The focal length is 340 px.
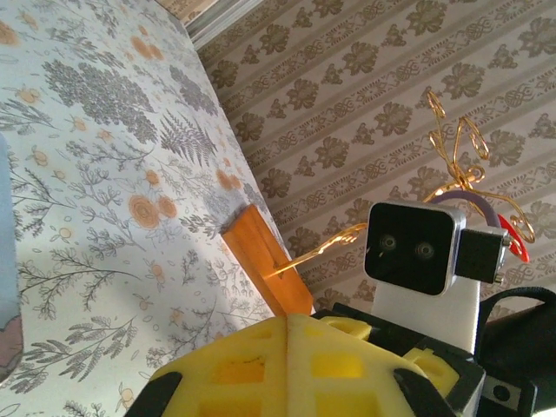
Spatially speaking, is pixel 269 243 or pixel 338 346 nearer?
pixel 338 346

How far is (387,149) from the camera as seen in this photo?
65.8 centimetres

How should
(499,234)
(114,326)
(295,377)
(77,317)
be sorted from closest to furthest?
(295,377), (499,234), (77,317), (114,326)

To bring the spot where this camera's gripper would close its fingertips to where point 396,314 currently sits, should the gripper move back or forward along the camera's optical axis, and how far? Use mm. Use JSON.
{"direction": "forward", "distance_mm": 82}

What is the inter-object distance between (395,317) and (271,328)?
115 millimetres

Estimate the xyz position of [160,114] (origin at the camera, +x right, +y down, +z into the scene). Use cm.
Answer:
(-17.1, -13.4, 47.7)

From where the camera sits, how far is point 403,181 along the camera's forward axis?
64.9cm

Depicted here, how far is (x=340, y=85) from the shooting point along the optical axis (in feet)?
2.242

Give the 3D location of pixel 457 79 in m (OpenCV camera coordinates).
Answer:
(0.323, -0.237, 0.613)

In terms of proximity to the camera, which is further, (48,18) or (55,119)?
(48,18)

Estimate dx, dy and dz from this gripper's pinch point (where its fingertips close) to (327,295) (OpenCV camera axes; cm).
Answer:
(9.6, 14.6, 61.0)

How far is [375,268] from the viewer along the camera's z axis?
0.577 ft

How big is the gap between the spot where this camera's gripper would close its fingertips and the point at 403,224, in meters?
0.097

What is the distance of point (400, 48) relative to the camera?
2.111 ft

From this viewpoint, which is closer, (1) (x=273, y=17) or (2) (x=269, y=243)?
(2) (x=269, y=243)

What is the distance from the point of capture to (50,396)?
207 mm

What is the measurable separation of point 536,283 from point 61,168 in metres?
0.717

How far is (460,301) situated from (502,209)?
53.6 centimetres

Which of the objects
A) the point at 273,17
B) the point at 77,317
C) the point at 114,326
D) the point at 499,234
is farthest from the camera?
the point at 273,17

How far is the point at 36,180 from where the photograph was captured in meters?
0.264

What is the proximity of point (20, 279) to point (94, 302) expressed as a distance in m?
0.054

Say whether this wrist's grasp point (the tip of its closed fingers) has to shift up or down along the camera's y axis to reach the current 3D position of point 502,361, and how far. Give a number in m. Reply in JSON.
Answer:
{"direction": "down", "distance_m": 0.053}

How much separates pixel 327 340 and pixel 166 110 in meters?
0.491

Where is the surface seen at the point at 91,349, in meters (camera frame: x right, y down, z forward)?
(-0.137, 0.102, 0.242)

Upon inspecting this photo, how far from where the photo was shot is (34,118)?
288 mm

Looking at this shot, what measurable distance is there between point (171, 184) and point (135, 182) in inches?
2.46

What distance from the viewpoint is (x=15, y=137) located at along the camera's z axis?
0.264 metres
